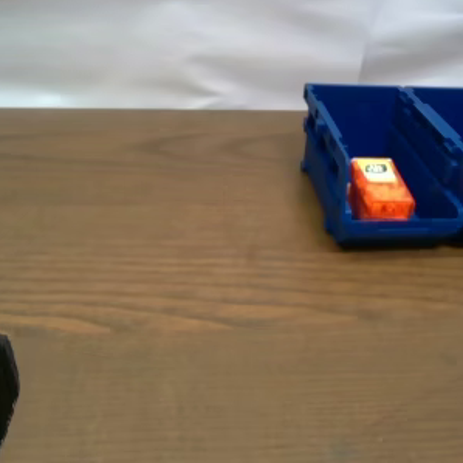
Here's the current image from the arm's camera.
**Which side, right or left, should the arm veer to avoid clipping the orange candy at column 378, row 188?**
left

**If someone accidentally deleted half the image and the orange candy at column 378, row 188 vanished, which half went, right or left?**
right

